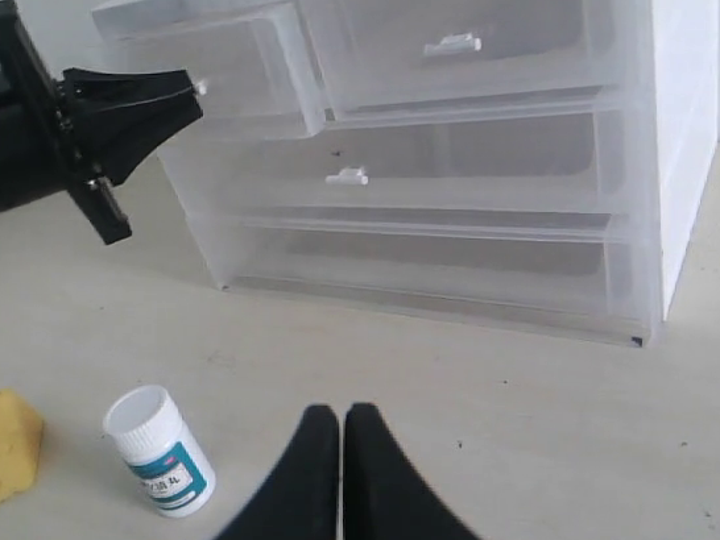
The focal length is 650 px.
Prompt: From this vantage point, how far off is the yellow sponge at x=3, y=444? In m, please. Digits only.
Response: 0.433

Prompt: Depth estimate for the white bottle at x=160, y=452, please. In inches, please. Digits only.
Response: 13.5

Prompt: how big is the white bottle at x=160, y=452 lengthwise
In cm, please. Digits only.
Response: 7.6

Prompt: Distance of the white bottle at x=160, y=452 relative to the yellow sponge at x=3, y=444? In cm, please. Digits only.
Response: 15.9

